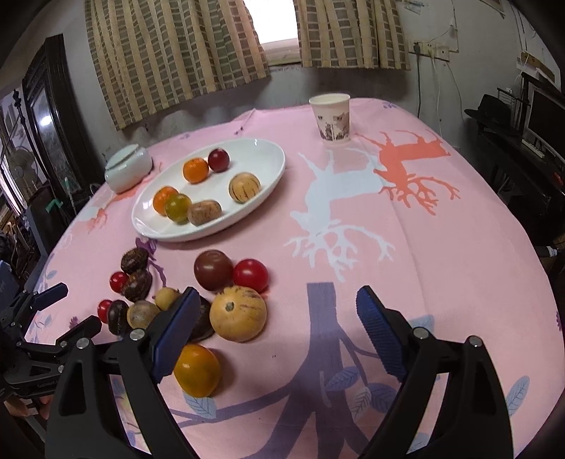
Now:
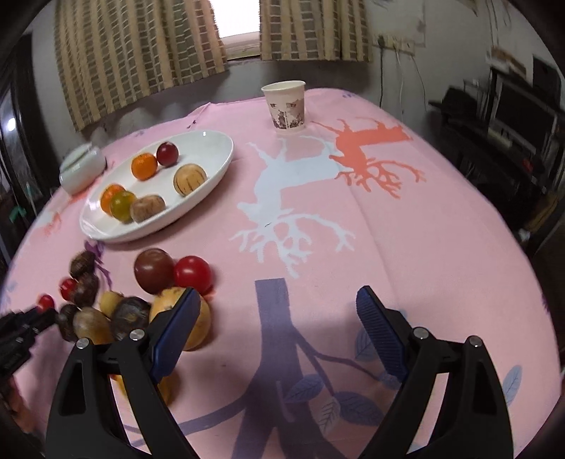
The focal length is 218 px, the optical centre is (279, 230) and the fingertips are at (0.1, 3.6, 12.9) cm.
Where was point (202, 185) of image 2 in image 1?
[258, 194]
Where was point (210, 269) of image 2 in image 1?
[267, 272]
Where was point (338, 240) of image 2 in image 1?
[380, 251]
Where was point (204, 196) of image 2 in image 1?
[259, 203]
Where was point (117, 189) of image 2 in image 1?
[171, 191]
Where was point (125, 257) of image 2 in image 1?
[181, 256]
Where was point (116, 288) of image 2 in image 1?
[171, 285]
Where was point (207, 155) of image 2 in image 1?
[258, 164]
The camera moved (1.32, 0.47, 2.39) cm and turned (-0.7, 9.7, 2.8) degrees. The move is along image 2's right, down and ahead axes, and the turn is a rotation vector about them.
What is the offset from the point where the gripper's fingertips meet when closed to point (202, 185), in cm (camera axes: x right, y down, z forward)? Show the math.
Same point in image 1: (258, 194)
Lens distortion: too large to triangulate
Depth ≈ 20.6 cm
Right of the camera ≈ -7.8 cm
Down from the camera ≈ -4.5 cm
Offset = (right, down, depth) - fingertips = (-7.8, -4.5, 20.6) - (0.1, 3.6, 12.9) = (-7.9, -8.1, 7.7) cm
Would the fingertips close on that exact spot? no
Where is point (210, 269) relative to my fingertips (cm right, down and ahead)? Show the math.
Same point in image 1: (267, 272)
Lens distortion: too large to triangulate
Depth ≈ 16.2 cm
Right of the camera ≈ -5.4 cm
Down from the camera ≈ 3.1 cm
Offset = (right, down, depth) - fingertips = (-5.4, 3.1, 16.2) - (0.1, 3.6, 12.9) = (-5.5, -0.5, 3.3) cm
Would the fingertips close on that exact spot? no
